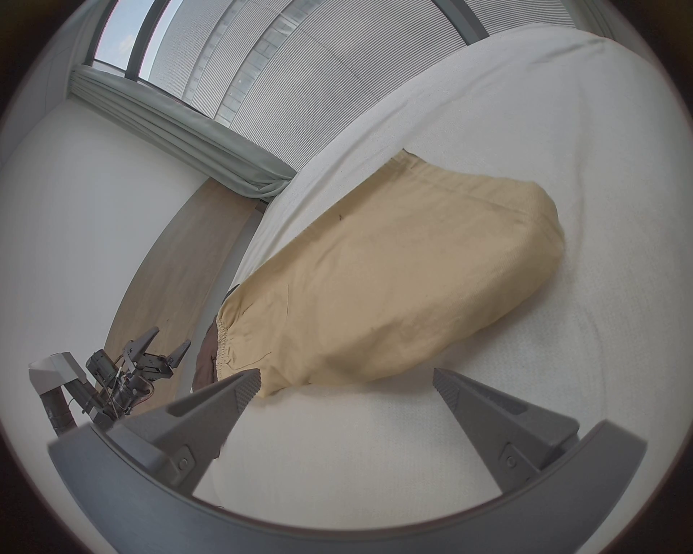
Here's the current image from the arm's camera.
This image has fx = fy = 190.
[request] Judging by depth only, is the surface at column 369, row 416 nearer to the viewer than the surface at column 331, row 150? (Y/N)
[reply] Y
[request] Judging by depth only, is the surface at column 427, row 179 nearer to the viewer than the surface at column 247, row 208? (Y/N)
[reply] Y
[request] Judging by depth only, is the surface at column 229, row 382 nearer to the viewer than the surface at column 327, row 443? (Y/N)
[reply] Y
